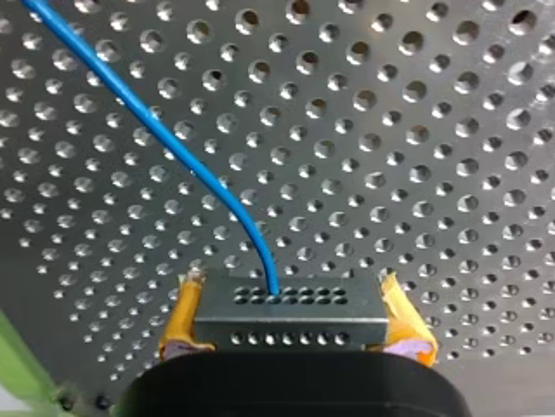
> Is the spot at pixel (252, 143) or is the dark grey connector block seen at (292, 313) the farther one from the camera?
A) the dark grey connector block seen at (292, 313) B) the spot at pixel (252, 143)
B
